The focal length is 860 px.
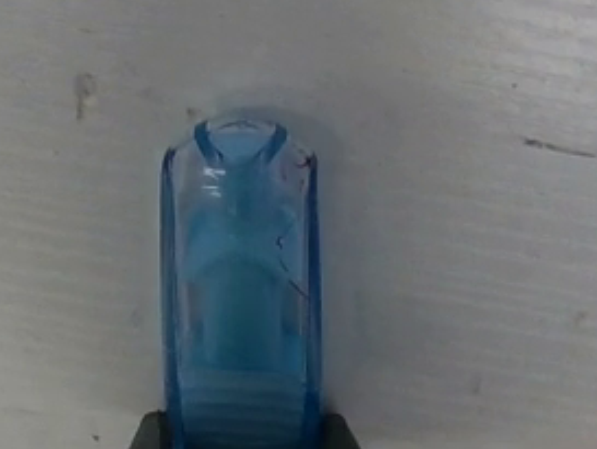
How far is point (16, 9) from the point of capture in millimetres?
110

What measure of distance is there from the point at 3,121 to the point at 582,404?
0.100 metres

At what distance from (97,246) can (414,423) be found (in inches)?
2.41

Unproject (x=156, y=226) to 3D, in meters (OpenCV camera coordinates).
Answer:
(-0.021, 0.000, 0.127)

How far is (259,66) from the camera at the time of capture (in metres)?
0.112

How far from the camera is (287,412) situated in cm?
12.8

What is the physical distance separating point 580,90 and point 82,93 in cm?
6.4

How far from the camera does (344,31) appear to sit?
10.9 cm

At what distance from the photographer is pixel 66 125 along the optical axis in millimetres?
119

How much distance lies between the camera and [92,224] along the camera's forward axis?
127 millimetres

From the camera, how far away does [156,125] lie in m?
0.118

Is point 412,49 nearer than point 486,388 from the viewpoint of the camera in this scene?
Yes

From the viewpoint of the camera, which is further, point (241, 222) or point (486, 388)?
point (486, 388)

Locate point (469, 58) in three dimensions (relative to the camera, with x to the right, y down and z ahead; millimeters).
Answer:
(21, -20, 110)

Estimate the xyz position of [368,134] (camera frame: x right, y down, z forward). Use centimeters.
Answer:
(0.9, -1.2, 11.7)

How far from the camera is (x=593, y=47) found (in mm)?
109

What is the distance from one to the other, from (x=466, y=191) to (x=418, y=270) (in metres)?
0.015

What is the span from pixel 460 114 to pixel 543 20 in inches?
0.60

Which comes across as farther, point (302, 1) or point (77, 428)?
point (77, 428)

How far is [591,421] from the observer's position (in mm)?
143
